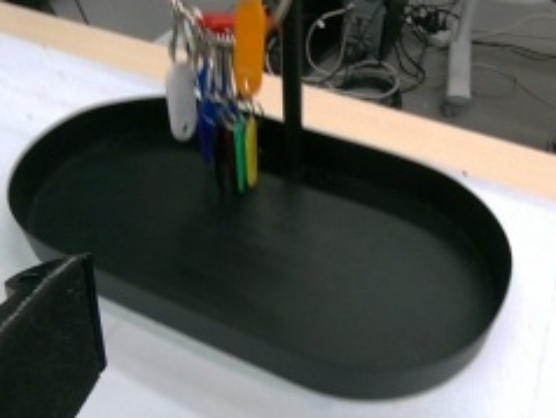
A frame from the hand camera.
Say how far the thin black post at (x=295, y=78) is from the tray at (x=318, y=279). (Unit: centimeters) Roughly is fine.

Just about 12 centimeters.

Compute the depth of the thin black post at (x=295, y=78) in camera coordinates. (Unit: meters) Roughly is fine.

Maybe 0.29 meters.

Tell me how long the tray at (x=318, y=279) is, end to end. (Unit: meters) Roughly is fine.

That's around 0.29 meters.

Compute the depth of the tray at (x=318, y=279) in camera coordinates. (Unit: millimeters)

Approximately 290 millimeters.

